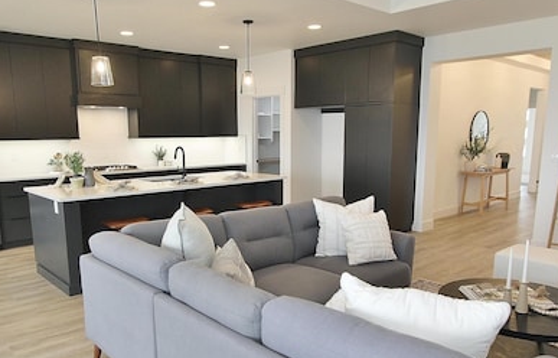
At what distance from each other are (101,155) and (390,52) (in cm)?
452

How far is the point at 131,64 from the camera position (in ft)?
22.5

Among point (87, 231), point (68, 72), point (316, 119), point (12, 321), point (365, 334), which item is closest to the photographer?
point (365, 334)

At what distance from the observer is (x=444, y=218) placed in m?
7.26

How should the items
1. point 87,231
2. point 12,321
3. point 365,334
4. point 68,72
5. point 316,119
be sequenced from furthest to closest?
1. point 316,119
2. point 68,72
3. point 87,231
4. point 12,321
5. point 365,334

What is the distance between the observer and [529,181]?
34.6 ft

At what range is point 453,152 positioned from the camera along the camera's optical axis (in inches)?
293

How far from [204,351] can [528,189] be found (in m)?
10.7

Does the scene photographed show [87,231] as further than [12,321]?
Yes

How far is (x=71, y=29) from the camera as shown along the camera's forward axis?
5.66 meters

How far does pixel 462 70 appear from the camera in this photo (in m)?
7.34

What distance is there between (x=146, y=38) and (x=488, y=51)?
4.46 m

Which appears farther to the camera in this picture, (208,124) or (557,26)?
(208,124)

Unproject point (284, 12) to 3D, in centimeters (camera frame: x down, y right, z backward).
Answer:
(-174, 7, -475)

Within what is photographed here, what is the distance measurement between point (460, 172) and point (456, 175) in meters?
0.11

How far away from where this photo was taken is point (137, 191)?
14.2 ft

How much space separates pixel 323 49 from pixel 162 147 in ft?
10.4

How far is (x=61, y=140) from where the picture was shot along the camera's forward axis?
21.6ft

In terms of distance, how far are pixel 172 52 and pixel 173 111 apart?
0.93m

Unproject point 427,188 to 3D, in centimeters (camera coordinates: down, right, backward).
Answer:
(14, 214, -631)

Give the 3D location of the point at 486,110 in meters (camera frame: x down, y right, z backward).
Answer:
(-1.25, 3.82, -8.08)

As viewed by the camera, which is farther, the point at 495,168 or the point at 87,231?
the point at 495,168

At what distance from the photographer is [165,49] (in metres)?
7.13
